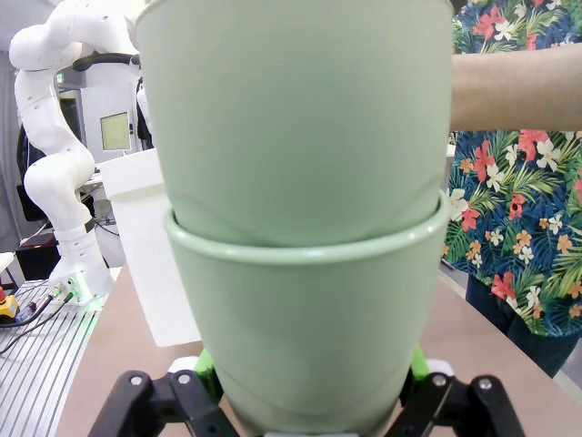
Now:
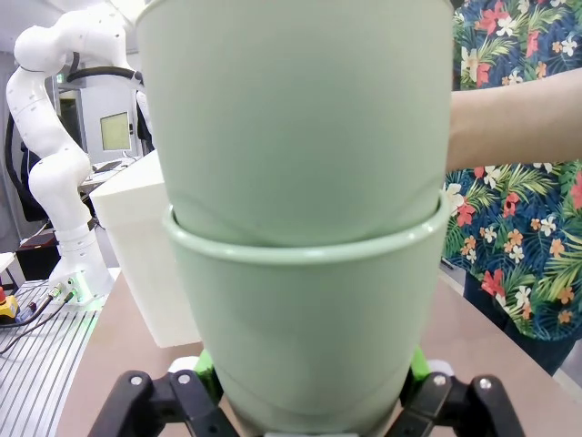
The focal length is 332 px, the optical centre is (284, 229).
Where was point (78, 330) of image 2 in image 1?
[78, 330]
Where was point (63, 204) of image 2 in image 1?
[63, 204]
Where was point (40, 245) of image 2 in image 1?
[39, 245]
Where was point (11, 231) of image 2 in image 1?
[11, 231]
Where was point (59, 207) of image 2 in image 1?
[58, 207]
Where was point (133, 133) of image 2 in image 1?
[133, 133]
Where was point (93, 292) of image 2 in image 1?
[93, 292]
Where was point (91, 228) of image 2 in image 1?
[89, 229]
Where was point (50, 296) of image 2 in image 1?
[50, 296]
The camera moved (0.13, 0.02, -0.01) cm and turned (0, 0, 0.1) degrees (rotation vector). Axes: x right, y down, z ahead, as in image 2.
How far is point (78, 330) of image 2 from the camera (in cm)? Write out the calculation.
In image 1: (78, 330)
Lens distortion: too large to triangulate
Estimated depth ≈ 73.1 cm
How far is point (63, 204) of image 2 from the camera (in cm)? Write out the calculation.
In image 1: (63, 204)
Lens distortion: too large to triangulate
Estimated depth ≈ 70.7 cm
